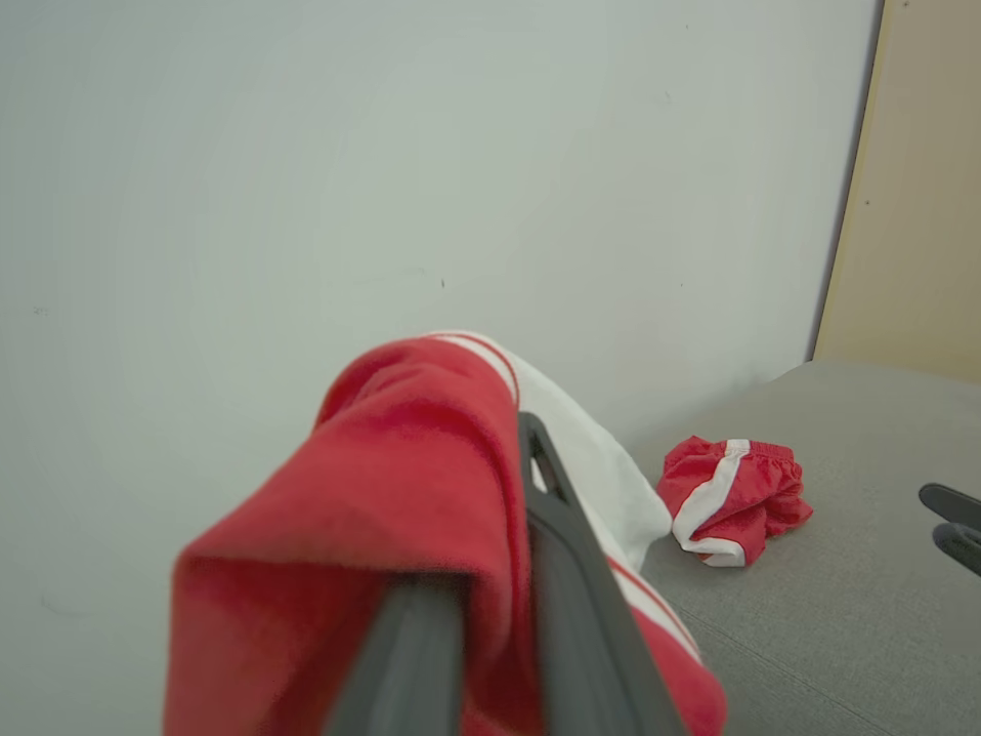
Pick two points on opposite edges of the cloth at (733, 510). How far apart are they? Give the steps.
Real span ≈ 12.7 cm
Edge pixels: (730, 566), (738, 440)
Apparent span = √((738 − 730)² + (566 − 440)²) = 126 px
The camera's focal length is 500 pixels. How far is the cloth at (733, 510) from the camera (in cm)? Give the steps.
Distance = focal length × real span / apparent span = 500 × 12.7 / 126 = 50.4 cm
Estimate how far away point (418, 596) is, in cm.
6.5
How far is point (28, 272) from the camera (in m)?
0.340
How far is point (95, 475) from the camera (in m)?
0.397
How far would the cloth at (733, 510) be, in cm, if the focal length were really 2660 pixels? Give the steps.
Distance = focal length × real span / apparent span = 2660 × 12.7 / 126 = 268.1 cm
